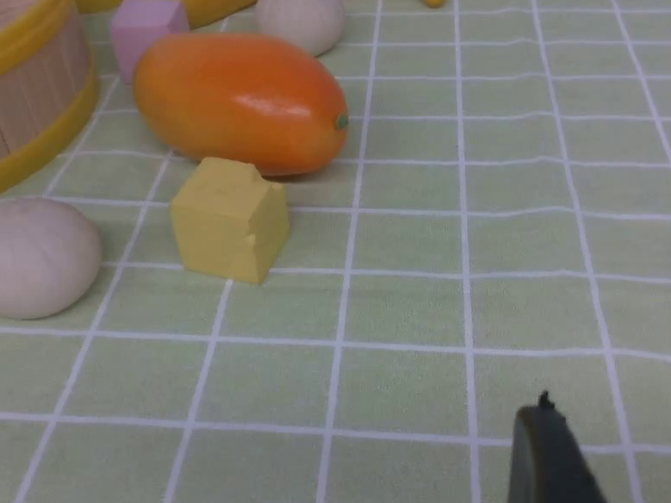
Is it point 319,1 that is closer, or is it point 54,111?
point 54,111

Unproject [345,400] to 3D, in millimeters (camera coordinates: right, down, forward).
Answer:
(4, 52, 273)

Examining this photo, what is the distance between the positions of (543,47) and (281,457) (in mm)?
302

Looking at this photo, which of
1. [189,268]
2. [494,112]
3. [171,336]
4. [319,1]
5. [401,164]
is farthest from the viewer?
[319,1]

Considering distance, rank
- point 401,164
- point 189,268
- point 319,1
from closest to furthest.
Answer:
1. point 189,268
2. point 401,164
3. point 319,1

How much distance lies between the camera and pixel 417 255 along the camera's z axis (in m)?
0.33

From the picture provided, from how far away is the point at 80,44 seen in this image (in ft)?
1.36

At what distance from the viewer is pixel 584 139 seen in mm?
382

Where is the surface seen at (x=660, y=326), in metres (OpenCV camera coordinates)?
(0.120, 0.028, 0.291)

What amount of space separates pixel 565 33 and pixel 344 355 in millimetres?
274

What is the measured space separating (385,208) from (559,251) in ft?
0.26

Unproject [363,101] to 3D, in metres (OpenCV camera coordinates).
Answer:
(0.015, -0.081, 0.422)

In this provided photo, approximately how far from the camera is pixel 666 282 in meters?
0.31

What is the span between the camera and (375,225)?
0.34 meters

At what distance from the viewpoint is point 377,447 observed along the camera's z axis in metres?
0.26

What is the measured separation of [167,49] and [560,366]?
228mm

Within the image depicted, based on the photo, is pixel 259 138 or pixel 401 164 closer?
pixel 259 138

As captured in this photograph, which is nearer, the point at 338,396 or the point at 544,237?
the point at 338,396

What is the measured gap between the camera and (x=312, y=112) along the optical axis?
13.37 inches

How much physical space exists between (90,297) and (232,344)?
6.7cm

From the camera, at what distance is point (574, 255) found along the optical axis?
322 millimetres

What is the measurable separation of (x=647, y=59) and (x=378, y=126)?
0.16 meters

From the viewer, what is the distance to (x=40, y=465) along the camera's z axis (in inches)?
10.23
